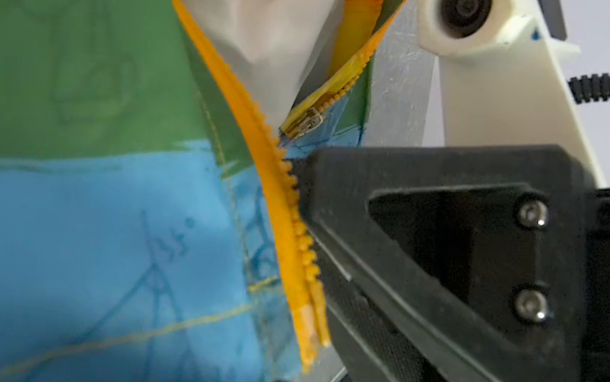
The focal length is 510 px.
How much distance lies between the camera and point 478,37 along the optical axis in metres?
0.15

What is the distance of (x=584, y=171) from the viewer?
13.7 centimetres

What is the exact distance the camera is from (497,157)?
0.13 metres

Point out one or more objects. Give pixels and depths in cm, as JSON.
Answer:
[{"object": "metal zipper slider", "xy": [304, 125], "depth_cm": 26.5}]

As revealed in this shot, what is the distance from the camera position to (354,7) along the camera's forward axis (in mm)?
278

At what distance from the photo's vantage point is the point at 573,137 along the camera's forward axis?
5.72 inches

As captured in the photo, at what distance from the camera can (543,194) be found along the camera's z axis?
0.13m
